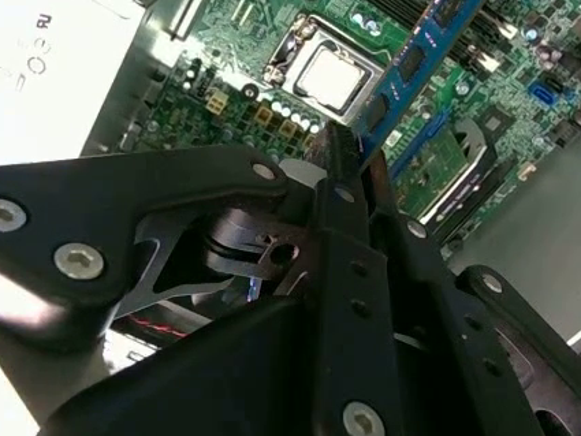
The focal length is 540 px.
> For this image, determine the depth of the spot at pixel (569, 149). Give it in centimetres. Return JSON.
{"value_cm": 34.7}
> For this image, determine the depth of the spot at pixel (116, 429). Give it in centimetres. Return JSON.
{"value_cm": 6.1}
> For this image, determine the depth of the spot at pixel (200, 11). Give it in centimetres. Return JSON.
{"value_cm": 32.4}
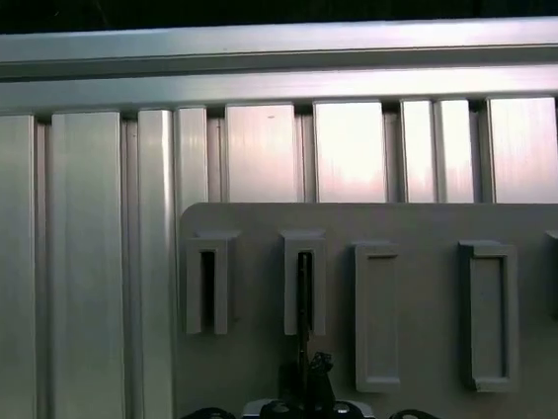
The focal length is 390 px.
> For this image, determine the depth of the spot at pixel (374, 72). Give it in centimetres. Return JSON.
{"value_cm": 17.7}
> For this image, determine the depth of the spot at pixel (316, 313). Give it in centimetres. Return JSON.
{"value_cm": 13.9}
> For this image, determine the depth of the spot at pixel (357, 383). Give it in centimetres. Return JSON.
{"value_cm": 15.4}
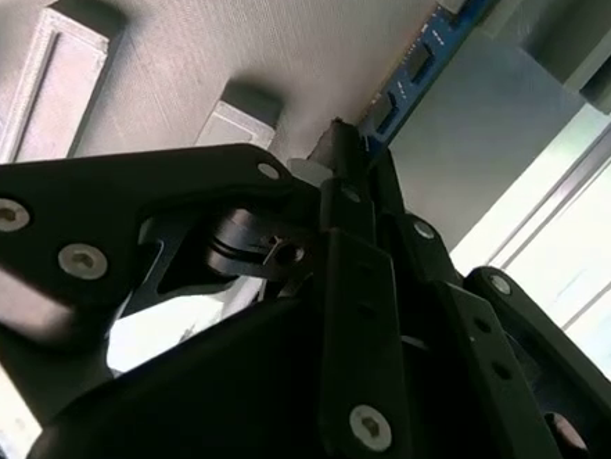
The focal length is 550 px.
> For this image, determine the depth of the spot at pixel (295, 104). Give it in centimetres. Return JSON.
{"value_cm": 15.3}
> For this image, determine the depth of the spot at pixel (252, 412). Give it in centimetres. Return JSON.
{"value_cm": 7.1}
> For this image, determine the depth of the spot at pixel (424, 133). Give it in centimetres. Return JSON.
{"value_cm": 15.9}
